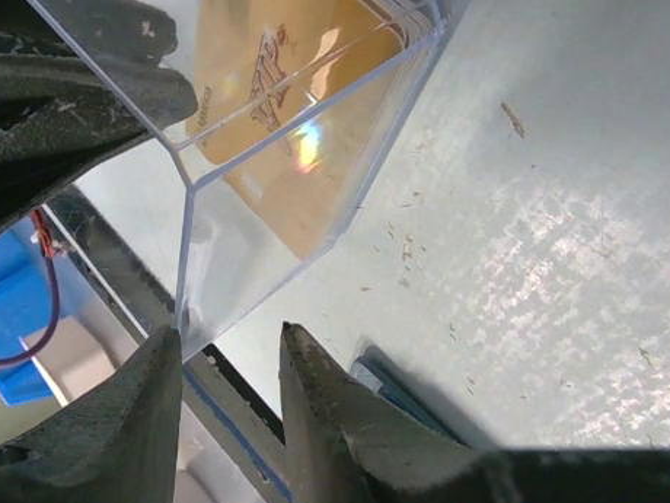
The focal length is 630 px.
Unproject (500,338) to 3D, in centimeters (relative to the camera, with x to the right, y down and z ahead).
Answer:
(4.0, 2.2, 16.3)

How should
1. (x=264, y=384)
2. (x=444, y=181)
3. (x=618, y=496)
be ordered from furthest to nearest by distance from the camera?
(x=264, y=384), (x=444, y=181), (x=618, y=496)

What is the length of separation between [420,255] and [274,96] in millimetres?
57

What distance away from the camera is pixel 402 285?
7.13 inches

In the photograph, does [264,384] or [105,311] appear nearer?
[264,384]

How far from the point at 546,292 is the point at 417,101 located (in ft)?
0.163

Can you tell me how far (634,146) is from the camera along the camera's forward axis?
0.111 metres

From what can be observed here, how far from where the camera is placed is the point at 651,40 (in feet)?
0.329

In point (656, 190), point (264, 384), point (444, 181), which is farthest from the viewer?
point (264, 384)

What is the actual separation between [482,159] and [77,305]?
527mm

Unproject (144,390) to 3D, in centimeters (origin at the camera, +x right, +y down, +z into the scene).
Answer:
(-2.9, 2.1, 9.4)

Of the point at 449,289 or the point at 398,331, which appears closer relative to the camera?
the point at 449,289

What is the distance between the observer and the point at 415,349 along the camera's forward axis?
0.194m

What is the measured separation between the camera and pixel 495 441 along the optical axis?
0.191 meters

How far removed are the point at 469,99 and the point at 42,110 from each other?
89 mm

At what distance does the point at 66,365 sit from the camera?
22.70 inches

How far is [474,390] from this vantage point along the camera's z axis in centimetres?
18.4

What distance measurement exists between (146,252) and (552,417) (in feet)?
0.810

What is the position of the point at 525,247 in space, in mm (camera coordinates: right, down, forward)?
(39, -1, 141)

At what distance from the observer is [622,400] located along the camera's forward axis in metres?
0.146

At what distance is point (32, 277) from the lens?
2.141ft

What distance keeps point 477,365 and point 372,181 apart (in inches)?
2.27

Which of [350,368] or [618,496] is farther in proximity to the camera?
[350,368]
